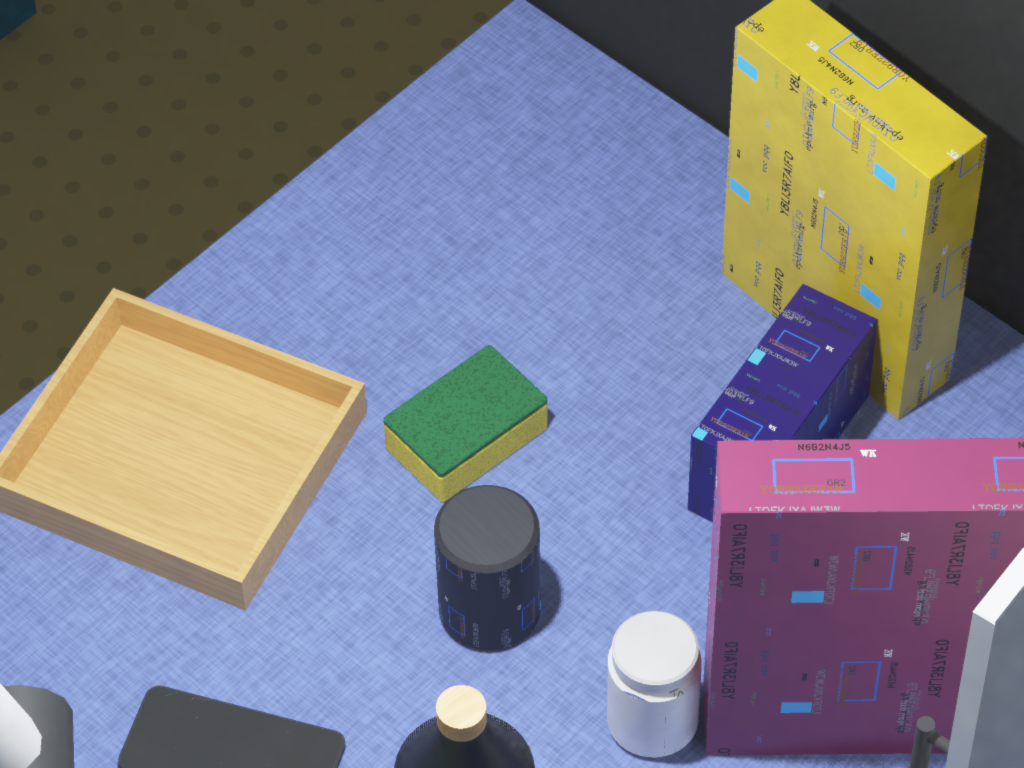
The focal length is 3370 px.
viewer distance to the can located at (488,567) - 8 feet
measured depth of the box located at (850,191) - 8 feet
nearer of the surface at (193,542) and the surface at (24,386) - the surface at (193,542)
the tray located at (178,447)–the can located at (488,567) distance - 1 foot
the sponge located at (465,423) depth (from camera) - 8 feet
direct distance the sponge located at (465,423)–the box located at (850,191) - 1 foot
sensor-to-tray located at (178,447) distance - 8 feet
